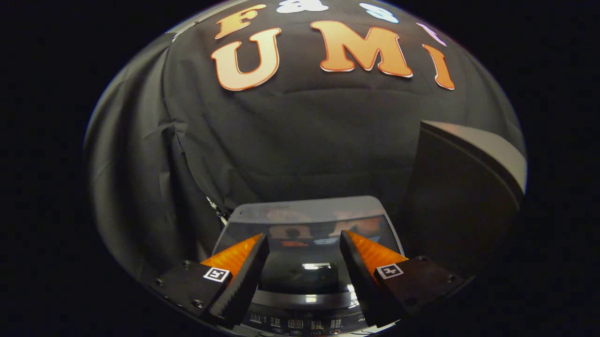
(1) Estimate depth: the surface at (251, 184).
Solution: 80.5 centimetres, roughly.
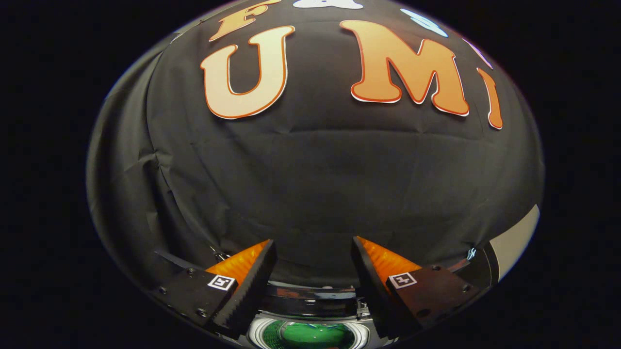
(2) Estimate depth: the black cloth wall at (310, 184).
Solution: 46.9 centimetres, roughly.
